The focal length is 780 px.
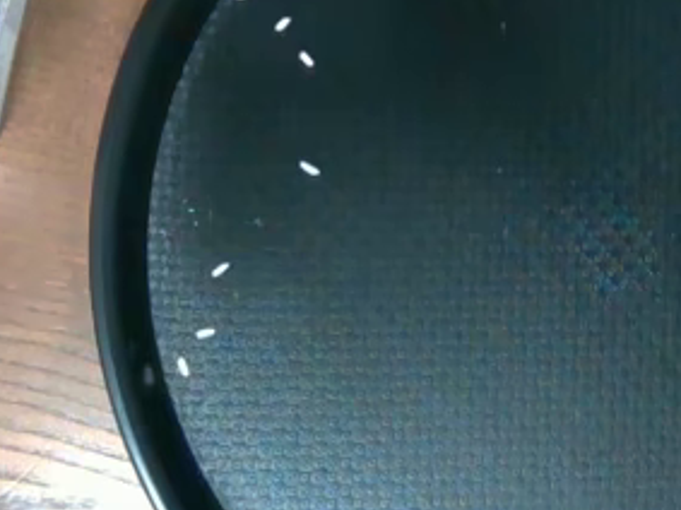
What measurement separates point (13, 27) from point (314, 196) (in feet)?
0.37

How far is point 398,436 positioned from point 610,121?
133mm

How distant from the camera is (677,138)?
286mm

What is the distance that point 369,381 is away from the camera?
26.9cm

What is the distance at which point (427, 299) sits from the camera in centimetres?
27.3

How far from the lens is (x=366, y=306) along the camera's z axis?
0.886ft

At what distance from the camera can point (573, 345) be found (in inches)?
10.95

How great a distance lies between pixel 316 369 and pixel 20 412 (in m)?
0.10

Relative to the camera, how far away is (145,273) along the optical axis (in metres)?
0.26

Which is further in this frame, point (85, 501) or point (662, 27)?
point (662, 27)

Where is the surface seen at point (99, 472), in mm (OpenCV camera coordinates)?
(-83, 75, 260)

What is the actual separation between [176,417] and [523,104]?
6.34 inches

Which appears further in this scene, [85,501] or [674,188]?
[674,188]

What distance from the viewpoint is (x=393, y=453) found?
26.8 centimetres

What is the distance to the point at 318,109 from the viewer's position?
0.27m

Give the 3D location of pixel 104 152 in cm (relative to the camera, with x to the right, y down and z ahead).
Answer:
(-7.6, -3.3, 24.9)

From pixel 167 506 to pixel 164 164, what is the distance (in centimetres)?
11.3

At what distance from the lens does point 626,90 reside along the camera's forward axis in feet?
0.94

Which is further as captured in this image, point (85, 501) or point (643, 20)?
point (643, 20)

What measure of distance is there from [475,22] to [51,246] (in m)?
0.17

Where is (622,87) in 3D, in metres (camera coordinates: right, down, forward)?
(0.098, -0.058, 0.285)
